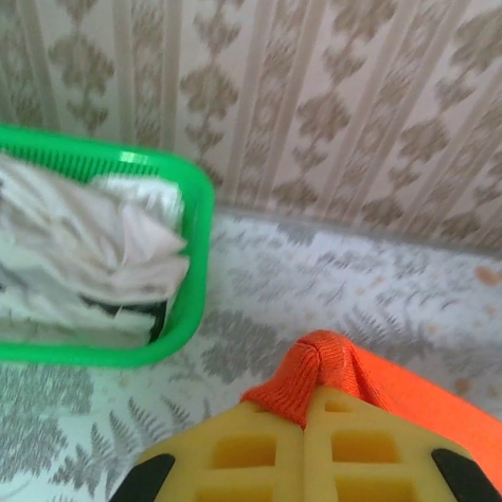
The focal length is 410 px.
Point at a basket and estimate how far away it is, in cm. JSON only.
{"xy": [81, 159], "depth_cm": 46.8}
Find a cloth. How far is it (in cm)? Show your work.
Location: (64, 253)
Edges: (47, 323), (74, 182)
Span in the image = √((74 - 47)² + (323 - 182)²) = 144 px
True span ≈ 13.5 cm
Depth = focal length · true span / span in the image = 410 · 13.5 / 144 = 38.4 cm
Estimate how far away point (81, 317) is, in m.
0.386
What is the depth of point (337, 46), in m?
0.448
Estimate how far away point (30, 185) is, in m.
0.340
